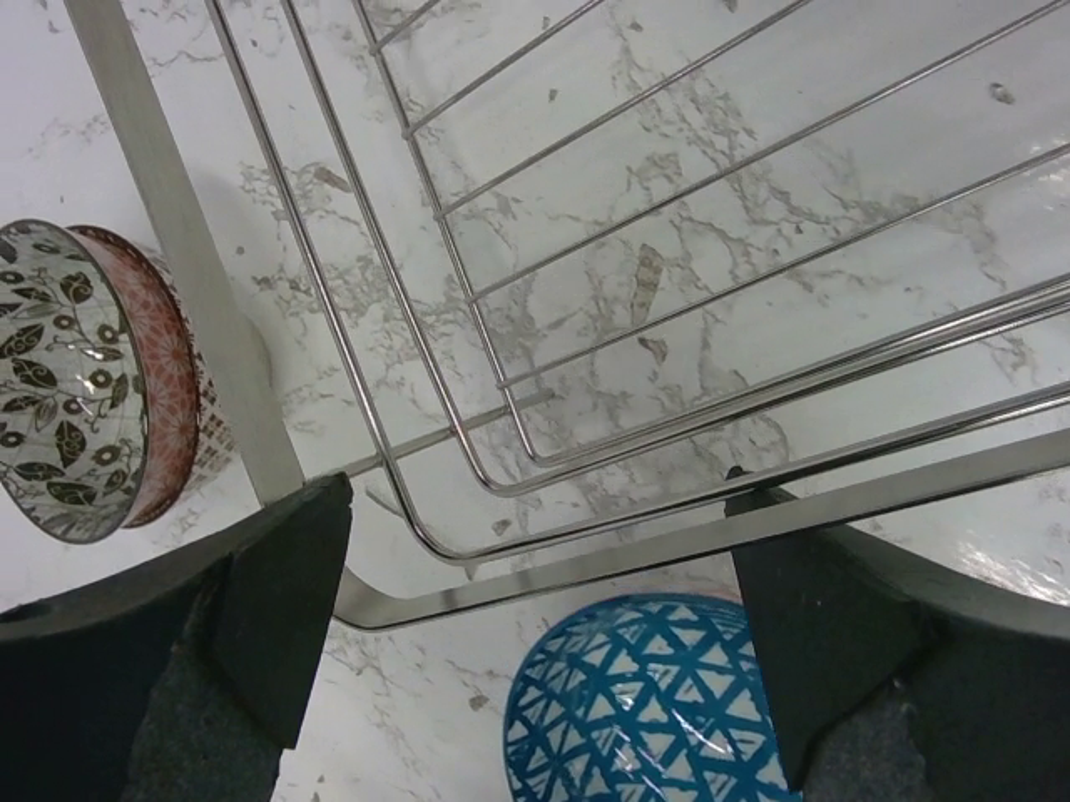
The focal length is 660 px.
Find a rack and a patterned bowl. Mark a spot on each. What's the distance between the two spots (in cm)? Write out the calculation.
Rack: at (808, 380), depth ~ 19.7 cm
Patterned bowl: at (97, 380), depth ~ 28.5 cm
Offset across the image ~ 27.5 cm
Depth offset = 28.5 - 19.7 = 8.8 cm
Distance = sqrt(offset across the image**2 + depth offset**2) = sqrt(27.5**2 + 8.8**2) = 28.9 cm
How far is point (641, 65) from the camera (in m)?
0.20
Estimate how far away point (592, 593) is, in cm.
24.1
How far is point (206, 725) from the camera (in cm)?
8.6
